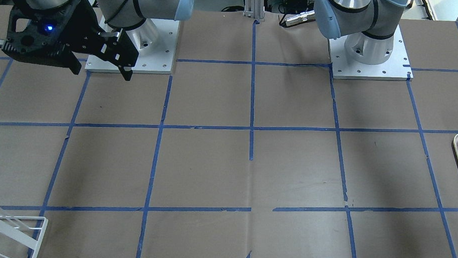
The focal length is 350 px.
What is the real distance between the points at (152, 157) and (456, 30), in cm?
109.2
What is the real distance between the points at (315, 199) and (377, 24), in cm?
51.2
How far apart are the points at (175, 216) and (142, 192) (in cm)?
10.7
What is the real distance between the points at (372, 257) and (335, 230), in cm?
10.3
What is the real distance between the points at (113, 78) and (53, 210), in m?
0.418
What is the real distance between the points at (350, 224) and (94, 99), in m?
0.785
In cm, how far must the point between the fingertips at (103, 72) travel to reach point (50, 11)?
17.3
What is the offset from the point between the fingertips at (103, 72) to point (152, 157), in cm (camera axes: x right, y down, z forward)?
-2.2, 14.8, 29.9
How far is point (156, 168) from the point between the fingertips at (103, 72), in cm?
33.7
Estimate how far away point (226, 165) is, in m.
0.908
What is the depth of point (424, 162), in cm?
94.1
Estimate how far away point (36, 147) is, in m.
0.906
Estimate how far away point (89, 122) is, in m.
0.951
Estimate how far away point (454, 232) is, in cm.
84.3
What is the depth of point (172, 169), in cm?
90.0
